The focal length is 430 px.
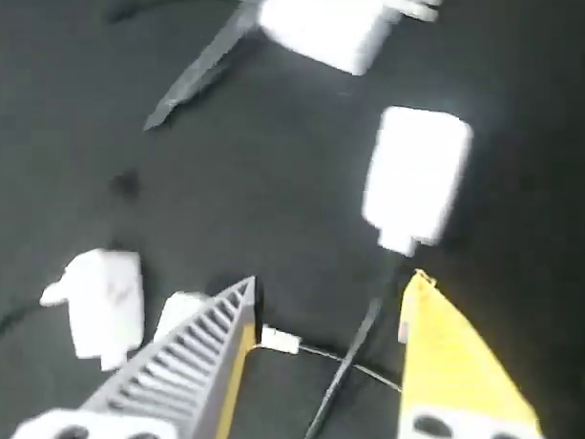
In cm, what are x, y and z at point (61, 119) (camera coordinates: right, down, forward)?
(-14.7, -6.3, 27.3)

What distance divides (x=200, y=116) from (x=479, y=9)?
0.481 feet

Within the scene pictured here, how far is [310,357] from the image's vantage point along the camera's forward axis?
192 millimetres

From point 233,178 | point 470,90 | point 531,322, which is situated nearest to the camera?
point 531,322

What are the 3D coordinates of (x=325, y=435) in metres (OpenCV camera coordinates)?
(0.014, 0.090, 0.183)

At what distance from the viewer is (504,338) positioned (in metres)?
0.171

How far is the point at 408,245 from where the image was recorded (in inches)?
6.76

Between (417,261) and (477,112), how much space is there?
7.0 centimetres

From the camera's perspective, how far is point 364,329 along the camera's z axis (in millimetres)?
187

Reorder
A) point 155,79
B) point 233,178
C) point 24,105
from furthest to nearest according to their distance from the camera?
point 24,105
point 155,79
point 233,178

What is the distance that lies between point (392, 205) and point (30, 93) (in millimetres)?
257

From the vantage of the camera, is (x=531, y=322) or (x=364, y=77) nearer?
(x=531, y=322)

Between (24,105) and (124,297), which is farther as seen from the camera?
(24,105)

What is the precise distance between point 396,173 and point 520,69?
7.3cm

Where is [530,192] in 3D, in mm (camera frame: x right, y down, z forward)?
(96, -11, 179)

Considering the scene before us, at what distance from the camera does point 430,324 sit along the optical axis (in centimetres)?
10.2

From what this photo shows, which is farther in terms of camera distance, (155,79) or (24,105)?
(24,105)

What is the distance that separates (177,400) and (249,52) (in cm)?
20.0

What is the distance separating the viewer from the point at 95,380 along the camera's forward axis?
22.5cm

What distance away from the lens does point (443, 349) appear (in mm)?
94

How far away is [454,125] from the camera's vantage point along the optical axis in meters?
0.172

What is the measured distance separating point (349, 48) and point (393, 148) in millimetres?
60

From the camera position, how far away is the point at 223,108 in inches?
9.24
